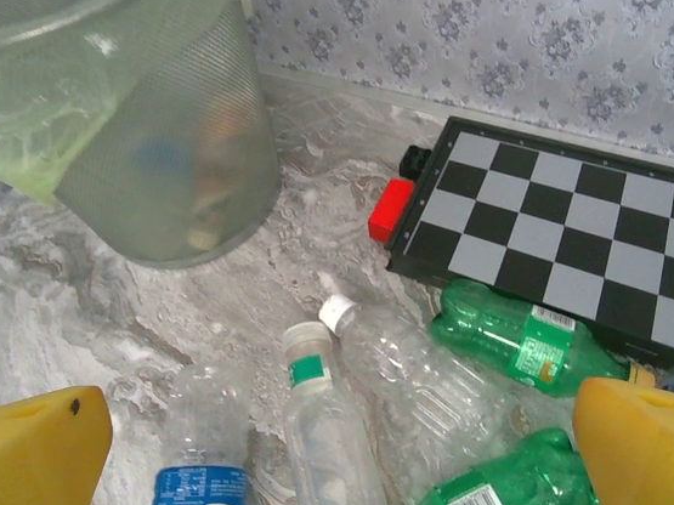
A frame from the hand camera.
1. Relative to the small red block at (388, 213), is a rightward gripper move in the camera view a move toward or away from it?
toward
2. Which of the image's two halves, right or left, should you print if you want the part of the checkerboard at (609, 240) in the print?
right
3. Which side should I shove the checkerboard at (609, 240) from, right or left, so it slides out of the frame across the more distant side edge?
right
